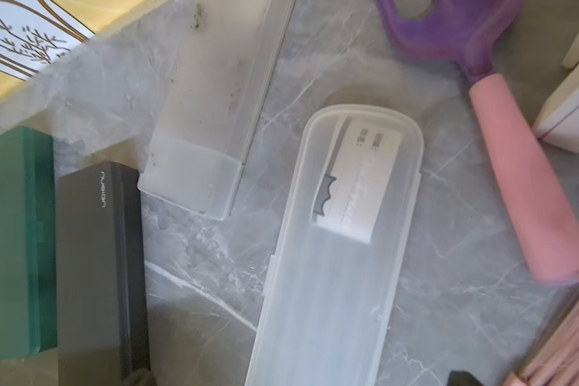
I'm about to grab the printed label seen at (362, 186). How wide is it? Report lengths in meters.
Close to 0.039 meters.
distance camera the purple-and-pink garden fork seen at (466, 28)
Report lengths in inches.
Approximately 7.0 inches.
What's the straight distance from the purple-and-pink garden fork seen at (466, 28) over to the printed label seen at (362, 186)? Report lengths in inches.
I'd say 4.0 inches.
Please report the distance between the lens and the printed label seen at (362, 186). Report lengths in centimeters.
19.9 centimeters.
